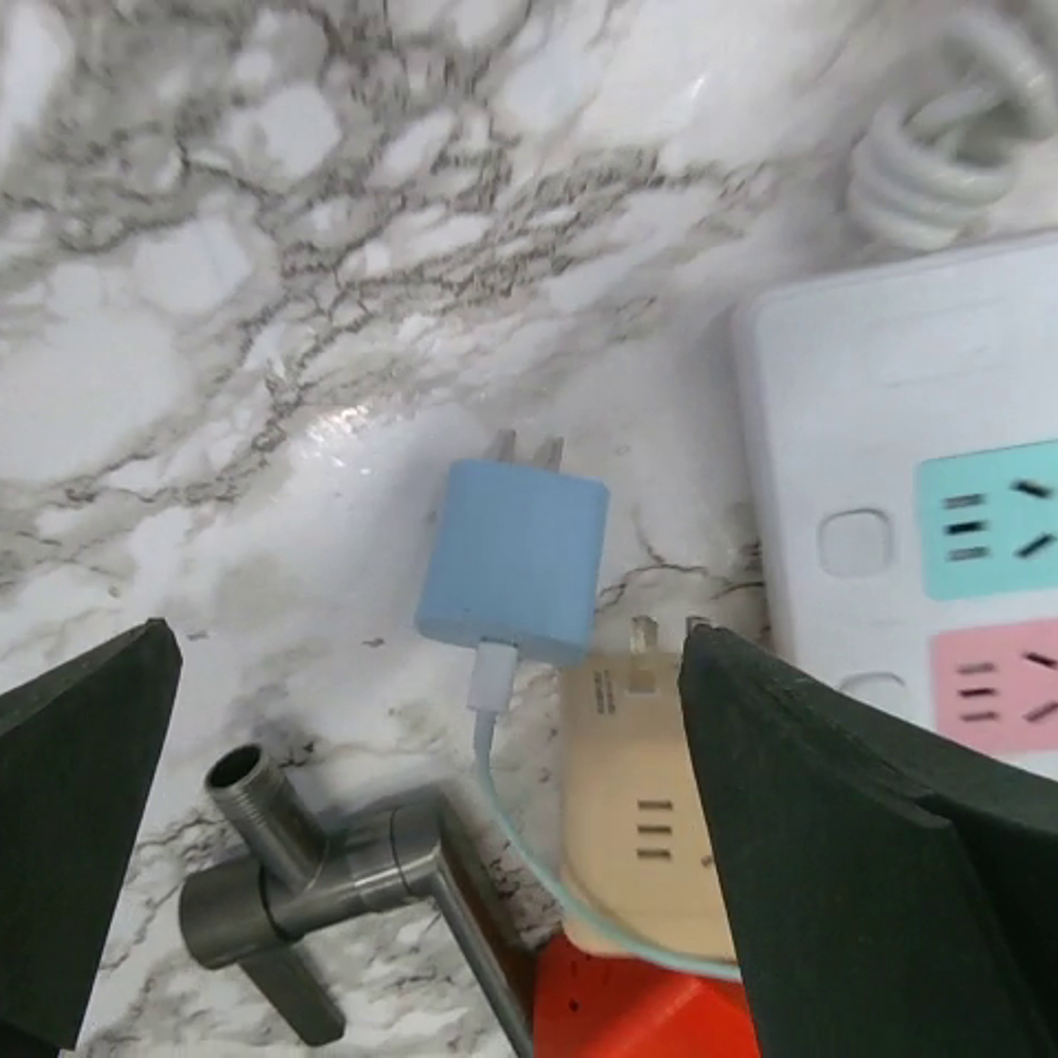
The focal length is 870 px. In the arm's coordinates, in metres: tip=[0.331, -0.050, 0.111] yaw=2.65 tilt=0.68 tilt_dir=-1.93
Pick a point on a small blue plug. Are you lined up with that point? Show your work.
Small blue plug: at (514, 567)
Going straight down, the gripper lands at: (467, 571)
Gap right in the image ≈ 0.011 m
Gap up in the image ≈ 0.000 m
Image right, in the arm's axes = (cos(yaw), sin(yaw)) = (cos(2.65), sin(2.65)) = (-0.882, 0.472)
Image up, in the arm's axes = (-sin(yaw), cos(yaw)) = (-0.472, -0.882)
Move = gap right · image right + gap up · image up = 0.011 · (-0.882, 0.472) + 0.000 · (-0.472, -0.882) = (-0.010, 0.005) m
New position = tip + move = (0.331, -0.050) + (-0.010, 0.005) = (0.321, -0.045) m
Length of the move = √((-0.010)² + 0.005²) = 0.011 m
Lined up (within 0.02 m)? 0.011 < 0.02, so yes
